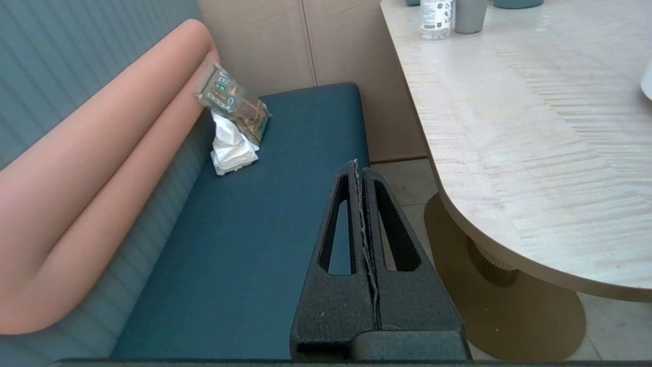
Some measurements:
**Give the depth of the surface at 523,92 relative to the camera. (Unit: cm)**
53.5

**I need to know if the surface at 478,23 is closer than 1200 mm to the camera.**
Yes

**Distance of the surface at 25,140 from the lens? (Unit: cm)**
50.4

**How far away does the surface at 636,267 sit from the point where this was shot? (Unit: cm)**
28.4

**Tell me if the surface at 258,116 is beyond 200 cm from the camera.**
No

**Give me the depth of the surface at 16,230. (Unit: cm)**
45.0

